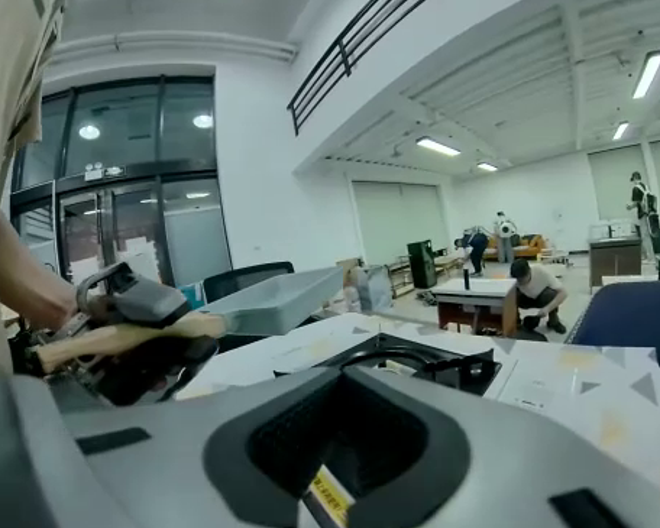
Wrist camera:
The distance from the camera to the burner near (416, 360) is 0.26 metres.
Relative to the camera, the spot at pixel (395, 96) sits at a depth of 1.98 metres.
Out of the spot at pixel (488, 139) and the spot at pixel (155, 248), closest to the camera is the spot at pixel (155, 248).
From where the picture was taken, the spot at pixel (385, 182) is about 4.47 metres away.
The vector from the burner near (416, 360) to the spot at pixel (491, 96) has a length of 3.35 metres.
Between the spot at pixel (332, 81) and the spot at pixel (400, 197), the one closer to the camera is the spot at pixel (332, 81).
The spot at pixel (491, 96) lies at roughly 1.90 metres from the camera.
